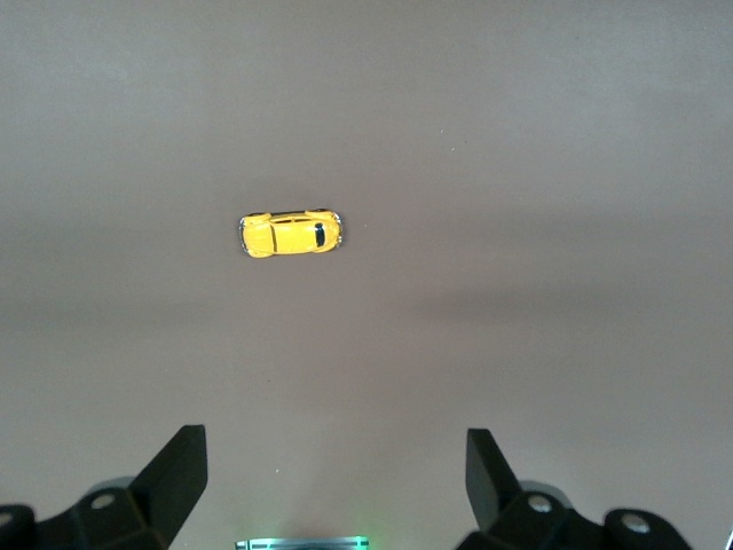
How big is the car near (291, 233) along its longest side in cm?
around 10.9 cm
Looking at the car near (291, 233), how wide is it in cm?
around 4.5 cm
